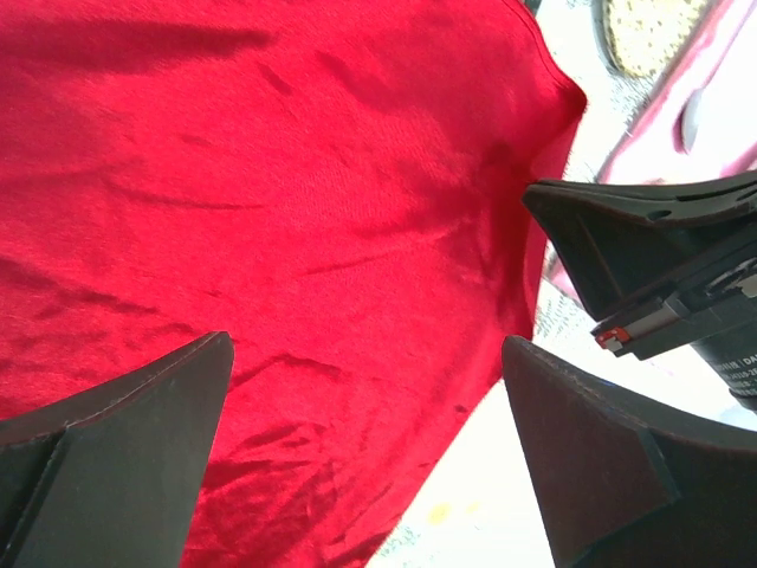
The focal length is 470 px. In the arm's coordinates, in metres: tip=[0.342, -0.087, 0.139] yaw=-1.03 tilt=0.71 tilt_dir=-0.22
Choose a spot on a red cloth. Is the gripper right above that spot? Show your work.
Red cloth: at (296, 176)
Where the gripper would land: (250, 245)
Gap right in the image ≈ 0.028 m
Gap up in the image ≈ 0.035 m
Image right, in the arm's axes = (cos(yaw), sin(yaw)) = (cos(-1.03), sin(-1.03)) = (0.515, -0.857)
Image up, in the arm's axes = (-sin(yaw), cos(yaw)) = (0.857, 0.515)
Move = gap right × image right + gap up × image up = 0.028 × (0.515, -0.857) + 0.035 × (0.857, 0.515) = (0.044, -0.006) m
Goal = tip + move = (0.342, -0.087) + (0.044, -0.006) = (0.386, -0.093) m
Length of the move = √(0.044² + (-0.006)²) = 0.044 m
Lined up (within 0.02 m)? 0.044 ≥ 0.02, so no
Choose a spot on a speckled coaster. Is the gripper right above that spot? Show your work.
Speckled coaster: at (645, 30)
Where the gripper would land: (250, 245)
Gap right in the image ≈ 0.282 m
Gap up in the image ≈ 0.120 m
Image right, in the arm's axes = (cos(yaw), sin(yaw)) = (cos(-1.03), sin(-1.03)) = (0.515, -0.857)
Image up, in the arm's axes = (-sin(yaw), cos(yaw)) = (0.857, 0.515)
Move = gap right × image right + gap up × image up = 0.282 × (0.515, -0.857) + 0.120 × (0.857, 0.515) = (0.248, -0.180) m
Goal = tip + move = (0.342, -0.087) + (0.248, -0.180) = (0.590, -0.267) m
Length of the move = √(0.248² + (-0.180)²) = 0.306 m
Lined up (within 0.02 m)? 0.306 ≥ 0.02, so no
